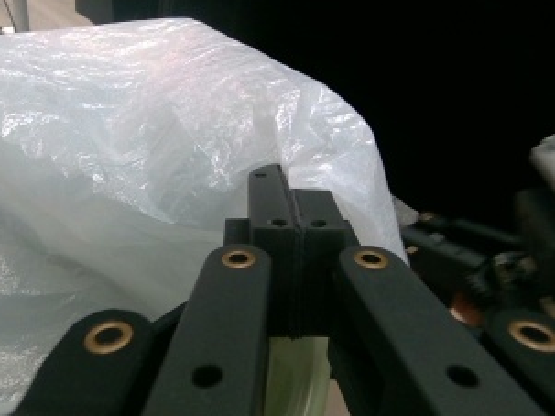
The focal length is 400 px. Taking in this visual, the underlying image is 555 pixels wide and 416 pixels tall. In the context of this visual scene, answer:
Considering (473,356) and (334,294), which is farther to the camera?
(334,294)

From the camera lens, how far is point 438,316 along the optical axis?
2.50 inches

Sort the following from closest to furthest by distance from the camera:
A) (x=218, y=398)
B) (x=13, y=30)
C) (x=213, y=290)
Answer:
(x=218, y=398)
(x=213, y=290)
(x=13, y=30)

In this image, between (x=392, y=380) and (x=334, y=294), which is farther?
(x=334, y=294)

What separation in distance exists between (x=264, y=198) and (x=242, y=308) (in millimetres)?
39

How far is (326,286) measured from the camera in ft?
0.288

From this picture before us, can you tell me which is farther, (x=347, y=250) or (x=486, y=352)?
(x=347, y=250)

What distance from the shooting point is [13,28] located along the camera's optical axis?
5.801ft

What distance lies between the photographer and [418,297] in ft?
0.224

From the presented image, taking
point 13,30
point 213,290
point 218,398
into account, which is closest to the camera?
point 218,398

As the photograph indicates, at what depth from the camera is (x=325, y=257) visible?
88mm

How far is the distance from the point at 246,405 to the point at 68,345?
0.092 ft

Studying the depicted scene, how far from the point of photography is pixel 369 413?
6.8 centimetres

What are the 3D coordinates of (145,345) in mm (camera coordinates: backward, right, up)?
(-58, -20, -20)

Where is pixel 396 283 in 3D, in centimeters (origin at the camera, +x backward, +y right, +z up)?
(-7.3, 2.1, -1.4)

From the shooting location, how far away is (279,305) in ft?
0.292

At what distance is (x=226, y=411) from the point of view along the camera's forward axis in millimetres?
46

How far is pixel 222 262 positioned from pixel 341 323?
2.7cm

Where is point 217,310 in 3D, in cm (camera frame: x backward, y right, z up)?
(-6.4, -1.0, -1.7)

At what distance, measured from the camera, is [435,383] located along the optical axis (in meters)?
0.051

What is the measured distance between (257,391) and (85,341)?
2.7 cm

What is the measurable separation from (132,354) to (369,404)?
0.041 metres
